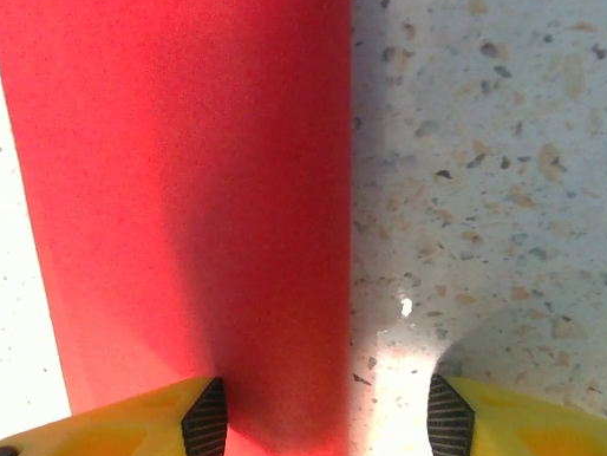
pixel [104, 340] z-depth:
13 centimetres
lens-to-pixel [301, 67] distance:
8 centimetres
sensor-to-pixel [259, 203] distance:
9 centimetres
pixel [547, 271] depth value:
8 centimetres
